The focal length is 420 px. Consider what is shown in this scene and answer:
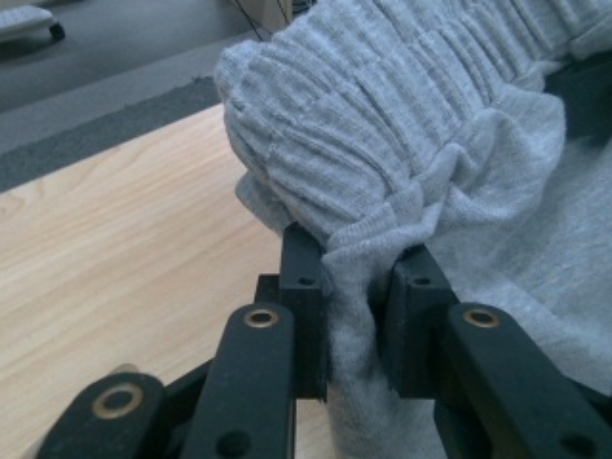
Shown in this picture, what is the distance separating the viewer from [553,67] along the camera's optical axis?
10.8 cm

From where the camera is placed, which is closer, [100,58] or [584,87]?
[584,87]

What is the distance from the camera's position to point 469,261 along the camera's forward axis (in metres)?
0.11

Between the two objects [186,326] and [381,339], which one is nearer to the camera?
[381,339]

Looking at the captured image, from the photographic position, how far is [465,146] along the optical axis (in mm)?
98

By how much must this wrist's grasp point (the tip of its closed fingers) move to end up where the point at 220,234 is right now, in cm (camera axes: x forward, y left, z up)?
(14.5, 6.2, 0.4)

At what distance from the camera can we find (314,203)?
0.312 feet

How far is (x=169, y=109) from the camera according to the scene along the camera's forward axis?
1287 mm

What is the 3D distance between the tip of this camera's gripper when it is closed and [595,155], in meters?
0.08

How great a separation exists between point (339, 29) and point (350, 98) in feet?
0.06

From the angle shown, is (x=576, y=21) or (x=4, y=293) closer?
(x=576, y=21)

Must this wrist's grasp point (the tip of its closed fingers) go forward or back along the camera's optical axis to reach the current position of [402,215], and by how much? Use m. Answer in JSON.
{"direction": "back", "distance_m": 0.020}

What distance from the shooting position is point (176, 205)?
27.3 cm

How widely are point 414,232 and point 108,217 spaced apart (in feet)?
0.76

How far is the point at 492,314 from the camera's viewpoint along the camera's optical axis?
2.84 inches

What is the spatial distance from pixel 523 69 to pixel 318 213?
0.215 ft

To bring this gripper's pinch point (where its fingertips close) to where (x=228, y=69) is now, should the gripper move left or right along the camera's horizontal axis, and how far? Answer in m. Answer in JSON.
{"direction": "left", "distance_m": 0.029}

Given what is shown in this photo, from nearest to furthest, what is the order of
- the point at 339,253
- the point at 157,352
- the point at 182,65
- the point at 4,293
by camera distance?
the point at 339,253 → the point at 157,352 → the point at 4,293 → the point at 182,65

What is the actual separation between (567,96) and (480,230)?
0.141ft

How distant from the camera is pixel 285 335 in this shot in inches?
2.67

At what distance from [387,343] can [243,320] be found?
3.4 centimetres

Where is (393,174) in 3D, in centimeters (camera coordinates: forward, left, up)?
(9.3, -1.9, 1.2)

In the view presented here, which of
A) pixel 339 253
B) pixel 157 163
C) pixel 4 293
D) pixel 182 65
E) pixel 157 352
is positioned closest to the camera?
pixel 339 253

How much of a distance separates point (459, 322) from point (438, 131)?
0.05m

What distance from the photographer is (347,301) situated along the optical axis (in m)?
0.09

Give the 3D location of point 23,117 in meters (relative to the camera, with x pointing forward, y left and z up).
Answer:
(1.269, 0.874, 0.347)

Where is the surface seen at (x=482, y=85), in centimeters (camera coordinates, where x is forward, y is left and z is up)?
(10.4, -4.4, 3.6)
